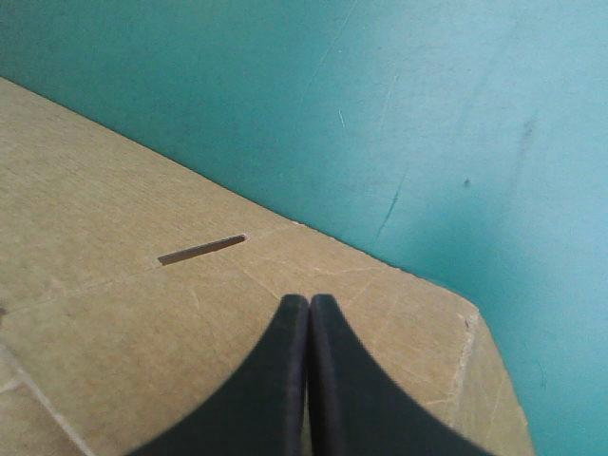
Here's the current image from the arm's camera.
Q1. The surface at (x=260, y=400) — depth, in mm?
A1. Depth: 73mm.

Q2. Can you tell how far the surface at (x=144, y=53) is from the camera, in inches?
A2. Close to 11.9in.

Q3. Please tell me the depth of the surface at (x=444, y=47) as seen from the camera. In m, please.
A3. I'd say 0.241m.

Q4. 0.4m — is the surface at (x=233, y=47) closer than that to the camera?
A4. Yes.

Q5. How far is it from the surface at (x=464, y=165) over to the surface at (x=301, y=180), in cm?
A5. 8.8cm

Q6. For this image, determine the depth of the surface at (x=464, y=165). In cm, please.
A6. The surface at (x=464, y=165) sits about 24.0cm away.

